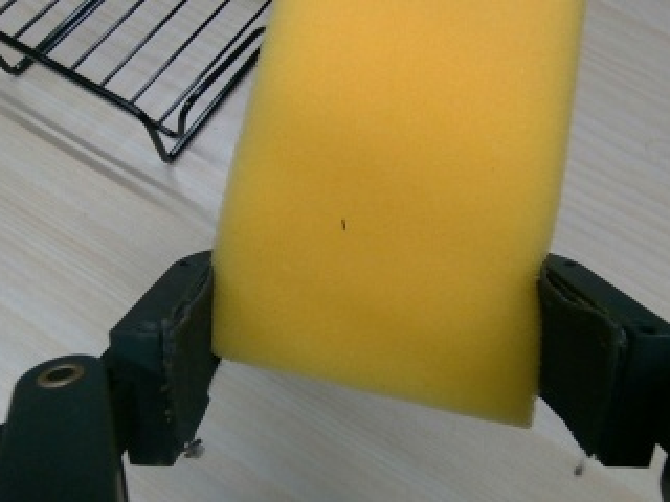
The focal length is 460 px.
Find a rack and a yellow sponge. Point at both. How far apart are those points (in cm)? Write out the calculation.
Rack: pixel (158, 55), depth ≈ 26.9 cm
Yellow sponge: pixel (390, 208), depth ≈ 9.0 cm
Offset in the image plane ≈ 15.8 cm
Depth offset = 26.9 - 9.0 = 17.9 cm
Distance = sqrt(offset in the image plane^2 + depth offset^2) = sqrt(15.8^2 + 17.9^2) = 23.9 cm
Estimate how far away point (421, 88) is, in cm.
9.1
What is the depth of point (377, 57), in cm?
9.2
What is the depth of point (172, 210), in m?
0.236
